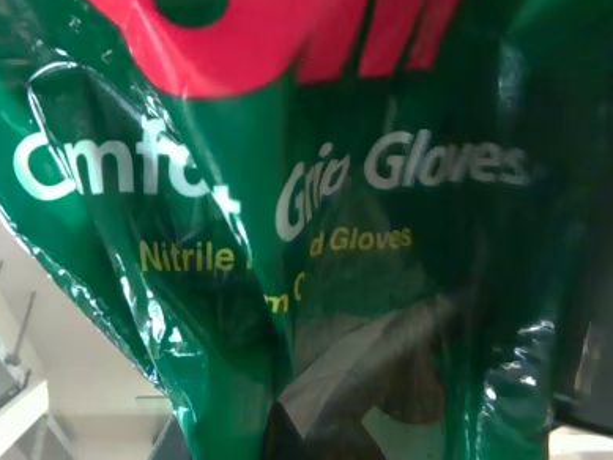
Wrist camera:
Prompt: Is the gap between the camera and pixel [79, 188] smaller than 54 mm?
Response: Nope.

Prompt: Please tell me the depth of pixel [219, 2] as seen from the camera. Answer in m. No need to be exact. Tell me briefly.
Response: The camera sees pixel [219, 2] at a depth of 0.07 m.

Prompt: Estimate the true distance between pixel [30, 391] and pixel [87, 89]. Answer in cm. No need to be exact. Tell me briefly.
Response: The distance of pixel [30, 391] from pixel [87, 89] is about 376 cm.

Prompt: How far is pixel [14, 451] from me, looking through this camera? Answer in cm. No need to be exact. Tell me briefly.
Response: From the viewpoint of this photo, pixel [14, 451] is 323 cm away.

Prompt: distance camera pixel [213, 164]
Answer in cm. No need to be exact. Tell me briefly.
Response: The depth of pixel [213, 164] is 7 cm.

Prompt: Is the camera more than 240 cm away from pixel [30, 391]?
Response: Yep.

